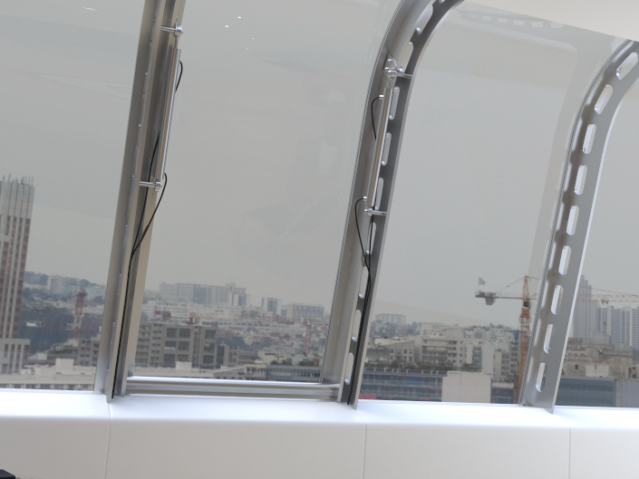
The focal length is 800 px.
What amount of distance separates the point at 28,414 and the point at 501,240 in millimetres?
3276

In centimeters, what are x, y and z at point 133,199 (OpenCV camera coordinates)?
(-104, -22, 457)

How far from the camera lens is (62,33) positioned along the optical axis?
4587 mm

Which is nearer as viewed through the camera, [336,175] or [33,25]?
[33,25]

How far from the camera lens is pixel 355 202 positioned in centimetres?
528

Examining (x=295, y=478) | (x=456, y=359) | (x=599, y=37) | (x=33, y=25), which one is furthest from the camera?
(x=456, y=359)

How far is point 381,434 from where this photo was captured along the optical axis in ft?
16.6

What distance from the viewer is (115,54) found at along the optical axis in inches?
185

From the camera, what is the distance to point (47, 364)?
4922mm

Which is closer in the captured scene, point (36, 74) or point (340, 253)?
point (36, 74)

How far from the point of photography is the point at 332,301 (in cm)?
540

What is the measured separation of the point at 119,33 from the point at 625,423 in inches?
172

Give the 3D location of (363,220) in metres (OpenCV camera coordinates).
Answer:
(0.29, -0.12, 5.17)

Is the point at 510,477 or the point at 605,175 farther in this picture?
the point at 605,175

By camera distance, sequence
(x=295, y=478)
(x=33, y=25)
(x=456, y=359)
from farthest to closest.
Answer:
1. (x=456, y=359)
2. (x=295, y=478)
3. (x=33, y=25)

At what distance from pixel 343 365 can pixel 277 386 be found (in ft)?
1.47

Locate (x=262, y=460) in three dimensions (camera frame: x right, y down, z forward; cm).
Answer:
(-34, 131, 481)

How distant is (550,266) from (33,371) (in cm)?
358

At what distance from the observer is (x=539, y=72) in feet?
17.7

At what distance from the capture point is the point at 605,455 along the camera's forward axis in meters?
5.61

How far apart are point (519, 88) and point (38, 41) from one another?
3.08 m

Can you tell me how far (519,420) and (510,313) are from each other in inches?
30.8

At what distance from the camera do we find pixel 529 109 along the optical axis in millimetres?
5551
